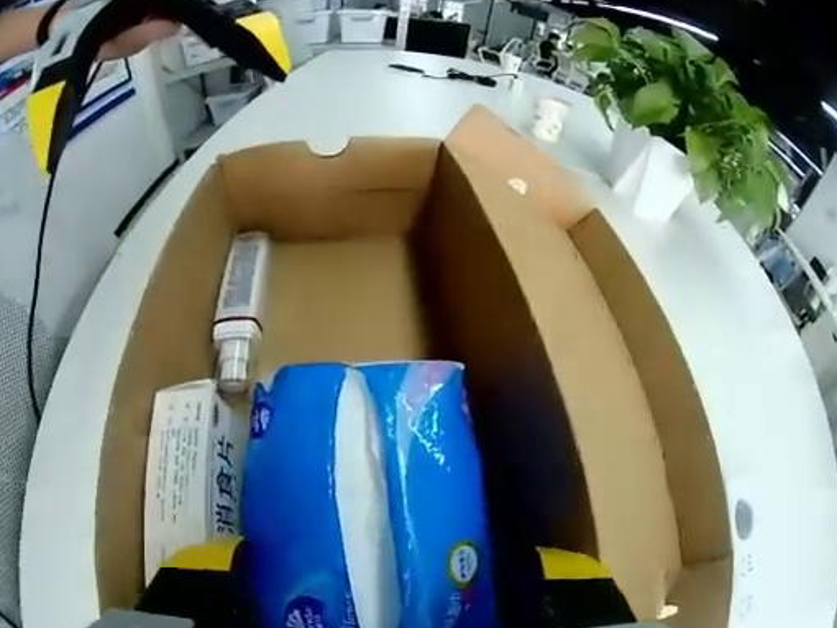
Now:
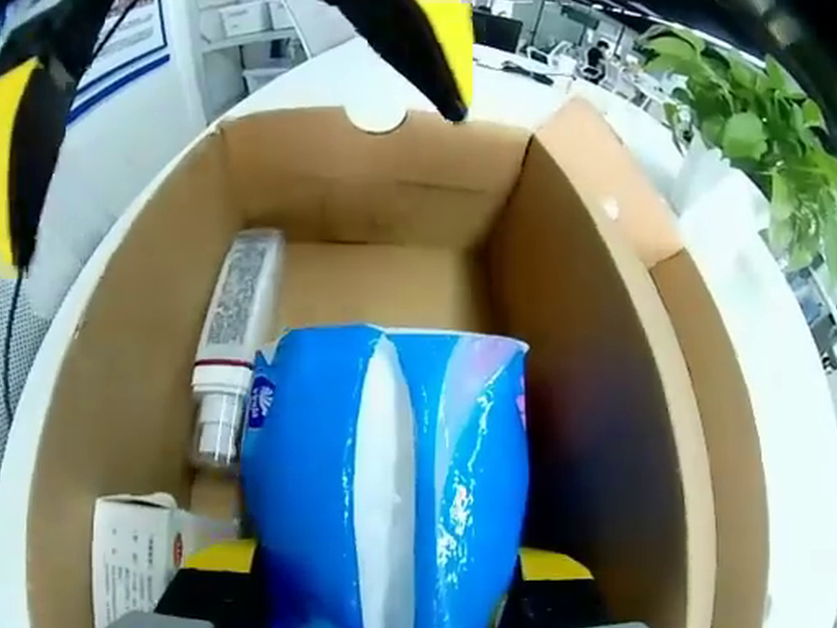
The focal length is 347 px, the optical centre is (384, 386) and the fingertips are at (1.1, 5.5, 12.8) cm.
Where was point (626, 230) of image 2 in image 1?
[538, 203]
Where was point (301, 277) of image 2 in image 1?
[285, 265]
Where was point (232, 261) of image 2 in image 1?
[234, 255]
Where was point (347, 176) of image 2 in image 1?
[312, 191]
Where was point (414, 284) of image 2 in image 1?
[370, 264]
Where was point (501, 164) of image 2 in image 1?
[421, 168]
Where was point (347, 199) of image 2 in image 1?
[314, 207]
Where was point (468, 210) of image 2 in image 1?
[404, 204]
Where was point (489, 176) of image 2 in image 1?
[415, 177]
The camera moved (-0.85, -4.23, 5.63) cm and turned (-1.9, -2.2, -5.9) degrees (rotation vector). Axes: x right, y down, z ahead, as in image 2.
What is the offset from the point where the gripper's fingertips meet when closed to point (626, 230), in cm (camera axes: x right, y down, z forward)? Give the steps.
In image 1: (538, 203)
Lens distortion: too large to triangulate
Estimated depth ≈ 16.6 cm
Right of the camera ≈ 15.5 cm
Down from the camera ≈ -10.0 cm
Offset = (right, down, depth) - fingertips = (15.5, -10.0, 16.6) - (1.1, 5.5, 12.8) = (14.4, -15.5, 3.8) cm
Is that point where the fingertips would close? no
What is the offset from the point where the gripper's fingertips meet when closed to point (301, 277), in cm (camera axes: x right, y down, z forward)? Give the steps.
In image 1: (285, 265)
Lens distortion: too large to triangulate
Estimated depth ≈ 17.7 cm
Right of the camera ≈ -4.5 cm
Down from the camera ≈ -5.9 cm
Offset = (right, down, depth) - fingertips = (-4.5, -5.9, 17.7) - (1.1, 5.5, 12.8) = (-5.6, -11.4, 4.9) cm
Is that point where the fingertips would close? no
